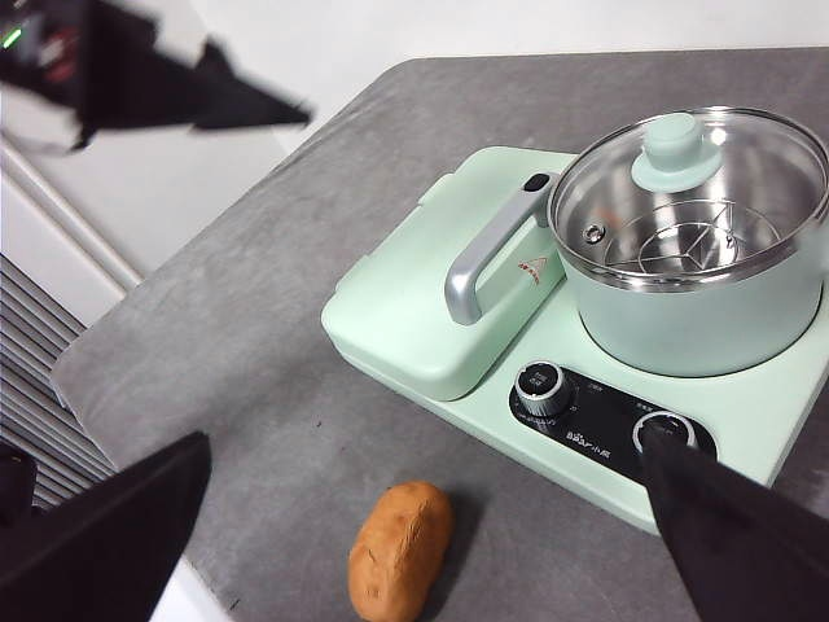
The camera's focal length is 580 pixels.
- For a straight-on approach to the lid knob at (674,136), what lateral and vertical repositioning does the gripper need first?
- Go 13.7 cm to the right and 4.4 cm up.
- How far ahead of your fingertips is the lid knob at (674,136), counting only the way the gripper faces?
- 23.1 cm in the pointing direction.
